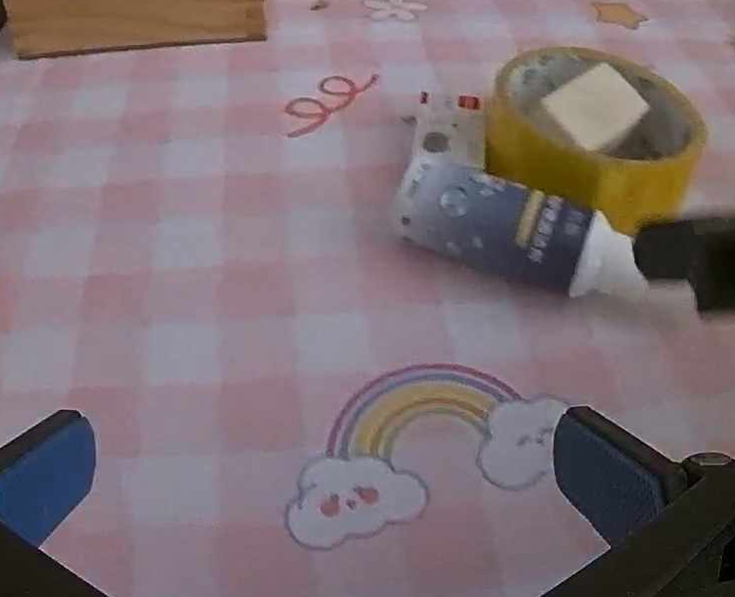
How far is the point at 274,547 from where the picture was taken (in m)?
0.205

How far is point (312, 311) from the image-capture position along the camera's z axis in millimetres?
261

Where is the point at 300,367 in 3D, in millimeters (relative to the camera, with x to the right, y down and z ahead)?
(-22, 23, 246)

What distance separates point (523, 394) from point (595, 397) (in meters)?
0.025

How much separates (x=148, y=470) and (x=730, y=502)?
0.584 feet

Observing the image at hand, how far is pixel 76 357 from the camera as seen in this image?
0.244 m

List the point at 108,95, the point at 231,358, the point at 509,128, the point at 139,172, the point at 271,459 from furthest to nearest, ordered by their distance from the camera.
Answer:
1. the point at 108,95
2. the point at 139,172
3. the point at 509,128
4. the point at 231,358
5. the point at 271,459

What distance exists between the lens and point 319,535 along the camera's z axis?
20.8 centimetres

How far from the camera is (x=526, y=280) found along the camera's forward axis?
0.262m

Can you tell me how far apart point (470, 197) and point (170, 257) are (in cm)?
11.4

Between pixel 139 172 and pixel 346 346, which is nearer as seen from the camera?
pixel 346 346

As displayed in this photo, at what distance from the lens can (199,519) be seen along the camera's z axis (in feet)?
0.687

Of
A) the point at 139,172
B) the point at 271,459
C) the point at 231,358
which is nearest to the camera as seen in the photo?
the point at 271,459

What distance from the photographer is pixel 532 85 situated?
290 mm

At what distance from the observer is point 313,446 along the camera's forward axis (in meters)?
0.227

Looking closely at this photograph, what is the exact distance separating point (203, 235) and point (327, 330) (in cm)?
6.8

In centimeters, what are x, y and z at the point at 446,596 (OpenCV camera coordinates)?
(2.3, 8.4, 19.7)

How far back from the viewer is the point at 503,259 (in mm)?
257

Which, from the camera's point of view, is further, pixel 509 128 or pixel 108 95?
pixel 108 95

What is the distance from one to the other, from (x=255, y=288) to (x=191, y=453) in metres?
0.070

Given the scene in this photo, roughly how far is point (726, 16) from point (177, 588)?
1.492ft

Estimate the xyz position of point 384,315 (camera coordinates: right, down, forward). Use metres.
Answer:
(0.006, 0.006, 0.261)

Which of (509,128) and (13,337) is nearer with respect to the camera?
(13,337)
